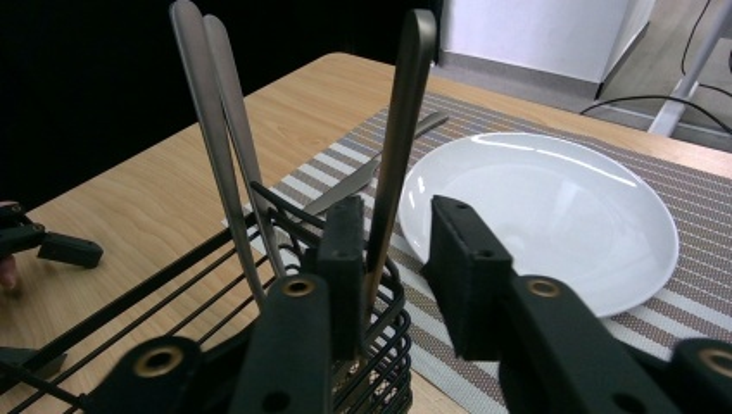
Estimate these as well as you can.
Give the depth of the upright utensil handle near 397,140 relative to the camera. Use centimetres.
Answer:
Approximately 6.9 cm
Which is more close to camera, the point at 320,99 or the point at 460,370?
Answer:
The point at 460,370
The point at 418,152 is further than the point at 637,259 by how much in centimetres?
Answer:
Approximately 12.8 cm
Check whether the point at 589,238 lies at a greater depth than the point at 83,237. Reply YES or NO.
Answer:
NO
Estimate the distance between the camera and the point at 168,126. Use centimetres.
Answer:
Approximately 117.5 cm
